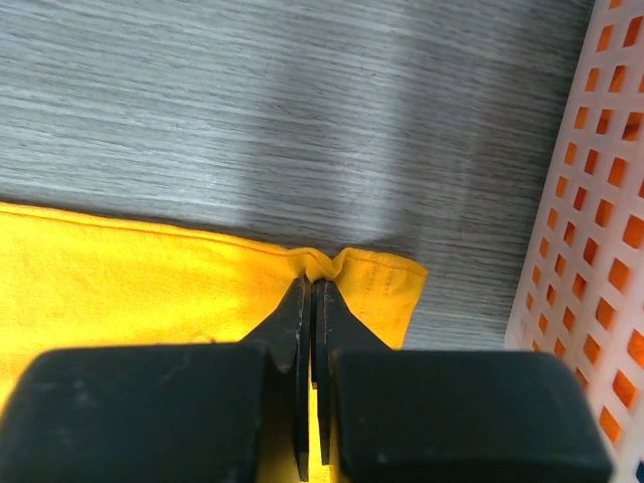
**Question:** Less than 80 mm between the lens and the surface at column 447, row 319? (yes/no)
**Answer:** no

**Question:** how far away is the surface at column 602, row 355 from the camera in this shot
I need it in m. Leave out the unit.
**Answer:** 0.095

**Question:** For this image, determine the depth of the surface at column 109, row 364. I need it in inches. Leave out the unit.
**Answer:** 1.3

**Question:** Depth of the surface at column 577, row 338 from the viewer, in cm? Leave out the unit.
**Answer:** 10.8

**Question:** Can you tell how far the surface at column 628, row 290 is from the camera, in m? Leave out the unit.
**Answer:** 0.088

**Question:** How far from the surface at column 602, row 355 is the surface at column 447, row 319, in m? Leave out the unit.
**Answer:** 0.073

